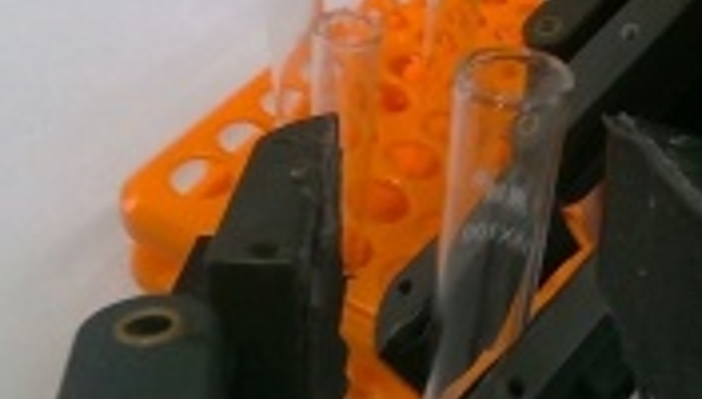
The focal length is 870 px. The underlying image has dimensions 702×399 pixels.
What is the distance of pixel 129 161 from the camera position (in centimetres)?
31.8

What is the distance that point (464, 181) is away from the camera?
4.82 inches

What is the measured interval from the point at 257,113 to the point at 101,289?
0.073 metres

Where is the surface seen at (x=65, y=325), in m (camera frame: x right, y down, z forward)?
(-0.084, 0.037, 0.261)

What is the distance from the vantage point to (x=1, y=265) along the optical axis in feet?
0.904

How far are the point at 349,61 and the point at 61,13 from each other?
0.783ft

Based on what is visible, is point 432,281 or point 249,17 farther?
point 249,17

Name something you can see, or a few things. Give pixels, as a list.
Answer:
- upright glass test tube (480, 297)

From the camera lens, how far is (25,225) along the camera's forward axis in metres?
0.289

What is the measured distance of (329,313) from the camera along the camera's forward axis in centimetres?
8.9

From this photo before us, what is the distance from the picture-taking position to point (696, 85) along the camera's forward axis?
6.62 inches

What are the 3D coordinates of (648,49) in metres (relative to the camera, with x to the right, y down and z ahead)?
(0.053, -0.027, 0.151)

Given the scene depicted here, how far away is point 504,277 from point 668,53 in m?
0.058

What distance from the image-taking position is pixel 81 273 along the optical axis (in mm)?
276

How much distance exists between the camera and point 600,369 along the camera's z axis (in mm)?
129

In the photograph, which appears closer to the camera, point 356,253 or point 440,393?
point 440,393
